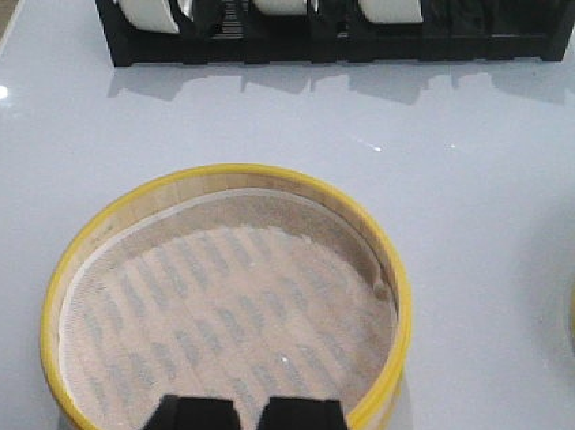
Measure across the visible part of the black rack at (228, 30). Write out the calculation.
True size ≈ 40.0 cm
Opposite edges: (105, 33), (570, 33)
Size in the image = 570 - 105 = 465 px
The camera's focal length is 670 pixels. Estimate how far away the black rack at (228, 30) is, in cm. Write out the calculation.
Depth = focal length · true size / size in the image = 670 · 40.0 / 465 = 57.6 cm
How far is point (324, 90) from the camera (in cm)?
58.7
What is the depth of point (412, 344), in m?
0.439
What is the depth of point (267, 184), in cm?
45.9
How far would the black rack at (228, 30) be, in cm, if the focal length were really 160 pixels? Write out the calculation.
Depth = focal length · true size / size in the image = 160 · 40.0 / 465 = 13.8 cm
